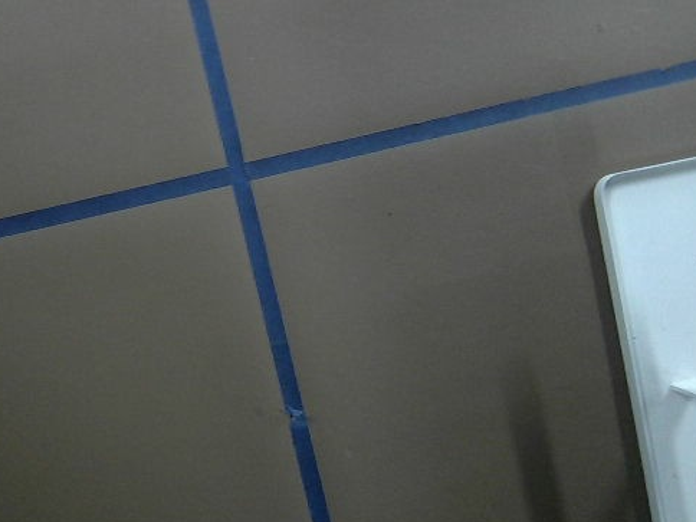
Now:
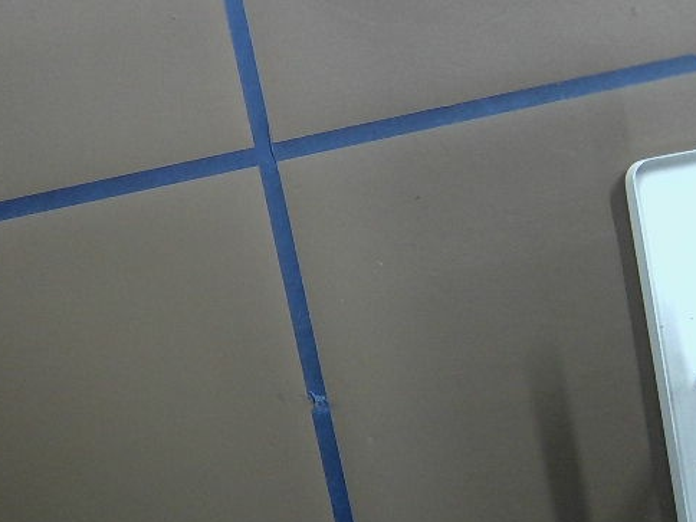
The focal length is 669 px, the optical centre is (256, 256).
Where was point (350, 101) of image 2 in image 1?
[321, 120]
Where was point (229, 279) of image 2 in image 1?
[205, 297]
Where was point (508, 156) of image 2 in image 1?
[478, 171]
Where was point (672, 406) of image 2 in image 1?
[645, 416]
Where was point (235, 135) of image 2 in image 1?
[208, 156]
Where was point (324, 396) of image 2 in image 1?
[301, 410]
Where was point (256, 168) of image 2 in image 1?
[230, 188]
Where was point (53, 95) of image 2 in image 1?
[29, 119]
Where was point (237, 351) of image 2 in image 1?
[214, 368]
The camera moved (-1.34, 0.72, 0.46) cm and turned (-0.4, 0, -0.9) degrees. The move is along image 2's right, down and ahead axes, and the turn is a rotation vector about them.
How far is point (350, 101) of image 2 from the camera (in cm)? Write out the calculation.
In image 1: (321, 120)
Lens distortion: small
Corrected for the turn = (321, 120) rotated by (0.4, 0, 0.9) degrees = (323, 116)
Disparity in x = 323 - 350 = -27 px
Pixels from centre = 323 - 256 = 67 px
Depth = (focal length · move right - pixels from centre · move ahead) / disparity = (669 · (-1.34) - 67 · 0.46) / (-27) = (-896.46 - 30.82) / (-27) = -927.28 / (-27) = 34.3 cm
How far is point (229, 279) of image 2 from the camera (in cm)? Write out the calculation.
In image 1: (205, 297)
Lens distortion: small
Corrected for the turn = (205, 297) rotated by (0.4, 0, 0.9) degrees = (204, 292)
Disparity in x = 204 - 229 = -25 px
Pixels from centre = 204 - 256 = -52 px
Depth = (focal length · move right - pixels from centre · move ahead) / disparity = (669 · (-1.34) - (-52) · 0.46) / (-25) = (-896.46 - (-23.92)) / (-25) = -872.54 / (-25) = 34.9 cm
